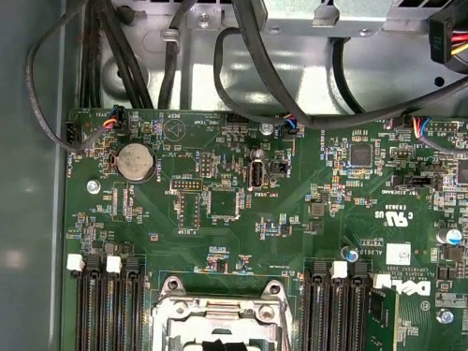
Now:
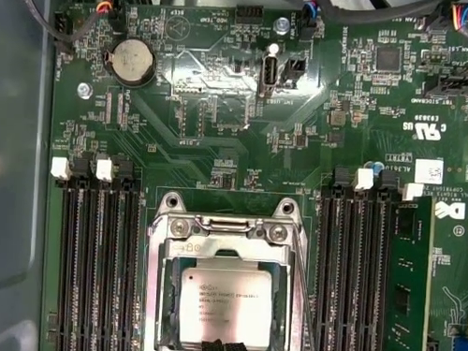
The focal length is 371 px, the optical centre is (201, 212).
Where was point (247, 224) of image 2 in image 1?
[239, 305]
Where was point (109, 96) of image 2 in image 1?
[115, 191]
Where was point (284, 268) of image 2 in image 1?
[272, 344]
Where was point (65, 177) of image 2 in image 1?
[79, 270]
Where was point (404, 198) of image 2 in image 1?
[375, 286]
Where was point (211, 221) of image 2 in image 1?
[207, 303]
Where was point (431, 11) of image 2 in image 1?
[397, 116]
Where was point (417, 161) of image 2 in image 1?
[388, 245]
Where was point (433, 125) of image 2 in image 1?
[402, 213]
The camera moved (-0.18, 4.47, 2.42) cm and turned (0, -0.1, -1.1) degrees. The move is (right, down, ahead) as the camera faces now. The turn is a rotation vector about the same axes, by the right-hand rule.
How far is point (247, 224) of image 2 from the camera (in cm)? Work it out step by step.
In image 1: (239, 305)
Lens distortion: small
Corrected for the turn = (239, 305) rotated by (0, 0.1, 1.1) degrees = (238, 306)
Parallax in y = 306 − 224 = 82 px
Pixels from centre = 306 − 212 = 94 px
Depth = (focal length × move down − pixels from centre × move ahead) ÷ parallax = (371 × 4.47 − 94 × 2.42) ÷ 82 = (1658.37 − 227.48) ÷ 82 = 1430.89 ÷ 82 = 17.4 cm
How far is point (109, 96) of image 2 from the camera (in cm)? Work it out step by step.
In image 1: (115, 191)
Lens distortion: small
Corrected for the turn = (115, 191) rotated by (0, 0.1, 1.1) degrees = (116, 189)
Parallax in y = 189 − 96 = 93 px
Pixels from centre = 189 − 212 = -23 px
Depth = (focal length × move down − pixels from centre × move ahead) ÷ parallax = (371 × 4.47 − (-23) × 2.42) ÷ 93 = (1658.37 − (-55.66)) ÷ 93 = 1714.03 ÷ 93 = 18.4 cm
